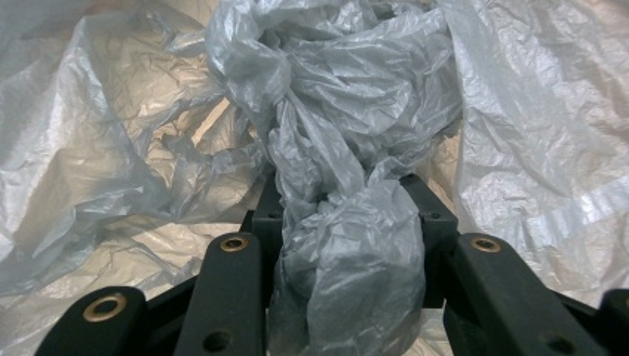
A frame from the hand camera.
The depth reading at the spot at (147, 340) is 0.064 m.
